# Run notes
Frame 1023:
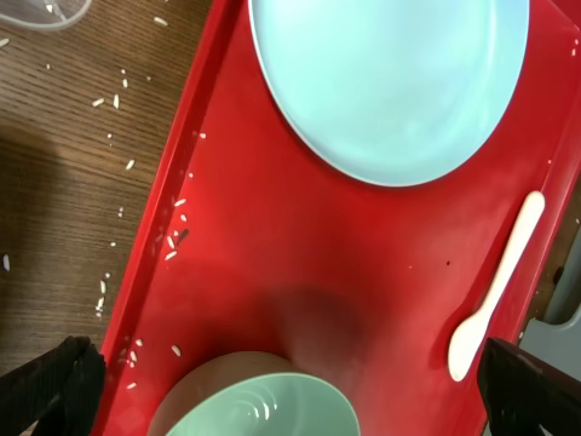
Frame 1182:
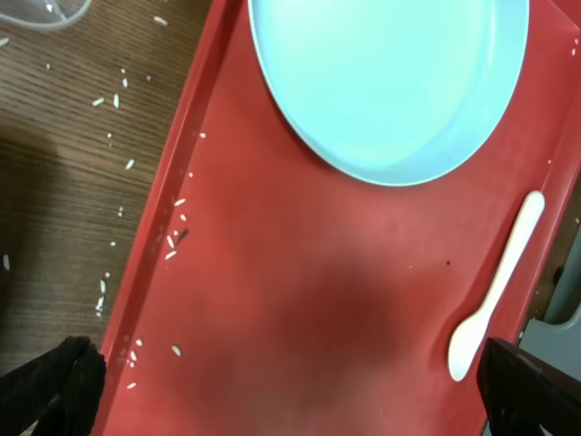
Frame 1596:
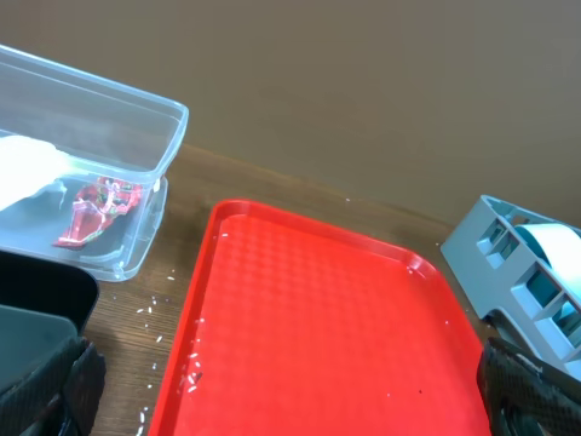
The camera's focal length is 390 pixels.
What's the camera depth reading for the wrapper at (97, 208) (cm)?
roughly 32.3 cm

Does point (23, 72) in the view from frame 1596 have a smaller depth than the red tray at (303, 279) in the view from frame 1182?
no

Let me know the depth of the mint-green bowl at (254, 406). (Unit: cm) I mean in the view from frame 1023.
roughly 23.4 cm

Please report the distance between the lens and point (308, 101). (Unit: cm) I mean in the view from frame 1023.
roughly 21.0 cm

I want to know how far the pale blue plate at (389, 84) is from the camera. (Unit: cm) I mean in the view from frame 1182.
roughly 23.0 cm

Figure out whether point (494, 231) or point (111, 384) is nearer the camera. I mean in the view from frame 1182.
point (111, 384)

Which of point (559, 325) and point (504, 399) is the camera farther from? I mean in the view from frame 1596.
point (559, 325)

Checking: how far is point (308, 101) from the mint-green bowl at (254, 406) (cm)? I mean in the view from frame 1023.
roughly 17.9 cm

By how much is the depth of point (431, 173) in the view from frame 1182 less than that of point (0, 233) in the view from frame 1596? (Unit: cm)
6.7 cm

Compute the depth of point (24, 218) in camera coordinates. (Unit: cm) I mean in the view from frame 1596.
roughly 31.8 cm

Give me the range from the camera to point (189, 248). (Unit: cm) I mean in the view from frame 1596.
roughly 38.6 cm

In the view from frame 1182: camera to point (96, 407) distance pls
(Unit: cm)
roughly 9.4 cm

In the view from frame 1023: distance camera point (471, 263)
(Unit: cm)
roughly 29.3 cm

